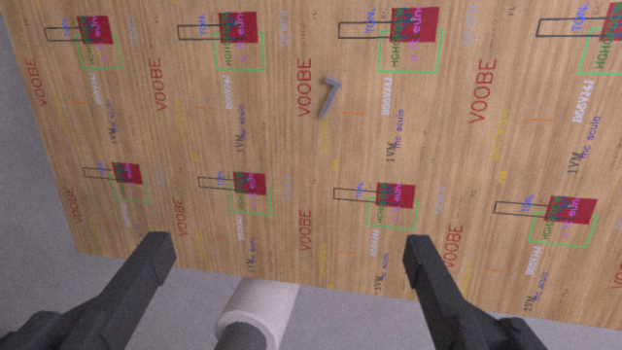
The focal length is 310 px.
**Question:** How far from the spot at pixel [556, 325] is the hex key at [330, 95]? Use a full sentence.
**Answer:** The distance separating the hex key at [330, 95] and the spot at pixel [556, 325] is roughly 1.261 metres.

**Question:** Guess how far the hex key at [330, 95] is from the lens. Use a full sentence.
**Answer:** The hex key at [330, 95] lies at roughly 0.285 metres from the camera.

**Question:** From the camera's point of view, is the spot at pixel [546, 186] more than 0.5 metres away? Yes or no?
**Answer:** no

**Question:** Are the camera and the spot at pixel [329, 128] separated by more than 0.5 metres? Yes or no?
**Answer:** no

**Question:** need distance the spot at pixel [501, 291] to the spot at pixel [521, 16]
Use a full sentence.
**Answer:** The real-world distance between the spot at pixel [501, 291] and the spot at pixel [521, 16] is approximately 0.264 metres.

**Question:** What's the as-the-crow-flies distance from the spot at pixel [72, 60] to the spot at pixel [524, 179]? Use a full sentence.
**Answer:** The distance separating the spot at pixel [72, 60] and the spot at pixel [524, 179] is roughly 0.472 metres.

